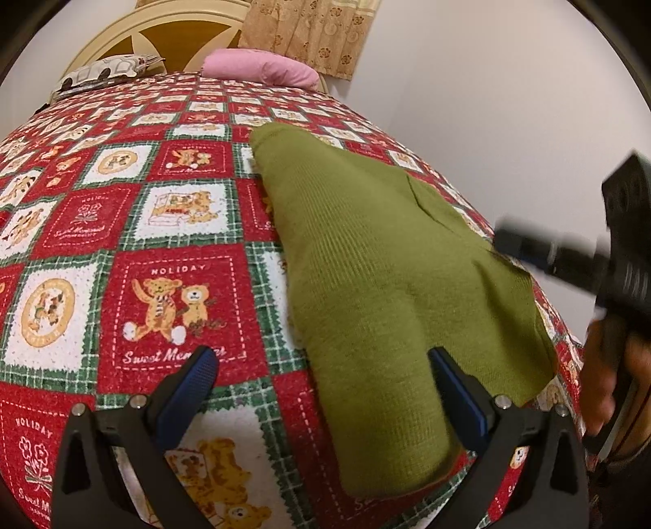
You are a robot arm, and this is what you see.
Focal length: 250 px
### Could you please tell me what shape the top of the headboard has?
The top of the headboard is curved like an arch.

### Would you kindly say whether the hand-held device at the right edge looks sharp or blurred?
It looks blurred.

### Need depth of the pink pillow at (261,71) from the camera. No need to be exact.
The pink pillow at (261,71) appears at a camera distance of 30 inches.

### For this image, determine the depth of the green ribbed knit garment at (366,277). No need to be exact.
The green ribbed knit garment at (366,277) appears at a camera distance of 4 inches.

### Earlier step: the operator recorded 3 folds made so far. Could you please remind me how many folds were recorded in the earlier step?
3 folds

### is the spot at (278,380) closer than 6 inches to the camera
Yes

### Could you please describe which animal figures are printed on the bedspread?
The bedspread is printed with teddy bears.

